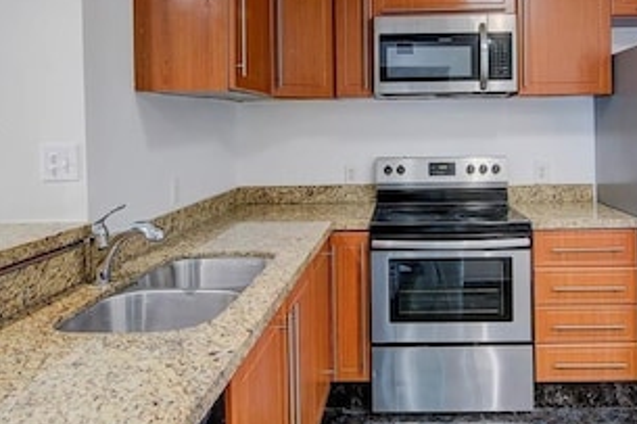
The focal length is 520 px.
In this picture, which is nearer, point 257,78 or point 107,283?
point 107,283

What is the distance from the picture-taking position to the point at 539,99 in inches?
112

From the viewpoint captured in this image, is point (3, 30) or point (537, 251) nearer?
point (3, 30)

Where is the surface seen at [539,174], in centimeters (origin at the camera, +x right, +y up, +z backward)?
(131, 22, -291)

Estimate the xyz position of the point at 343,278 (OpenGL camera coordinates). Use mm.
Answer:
(146, -300, -2607)

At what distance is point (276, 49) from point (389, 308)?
137 centimetres

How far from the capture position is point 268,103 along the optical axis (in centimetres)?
314

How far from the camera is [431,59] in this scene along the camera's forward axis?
2.54 meters

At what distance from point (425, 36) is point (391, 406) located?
1.80 meters

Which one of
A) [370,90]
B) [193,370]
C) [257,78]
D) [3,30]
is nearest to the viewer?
[193,370]

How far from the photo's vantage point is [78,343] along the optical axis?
4.20 ft

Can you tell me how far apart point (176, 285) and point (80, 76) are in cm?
74

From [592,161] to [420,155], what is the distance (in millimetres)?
1011

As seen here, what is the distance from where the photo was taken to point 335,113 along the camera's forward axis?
3.07 metres

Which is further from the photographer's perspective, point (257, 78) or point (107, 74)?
point (257, 78)

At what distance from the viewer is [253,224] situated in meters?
2.56

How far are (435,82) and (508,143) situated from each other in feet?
2.27

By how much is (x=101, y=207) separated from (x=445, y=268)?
149 cm

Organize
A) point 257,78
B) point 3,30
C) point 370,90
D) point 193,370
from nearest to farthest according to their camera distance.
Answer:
point 193,370
point 3,30
point 257,78
point 370,90

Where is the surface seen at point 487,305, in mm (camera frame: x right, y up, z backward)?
(824, -433, -2495)

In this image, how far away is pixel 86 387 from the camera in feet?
3.50

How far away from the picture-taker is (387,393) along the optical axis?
261cm

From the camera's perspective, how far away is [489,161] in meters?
2.88
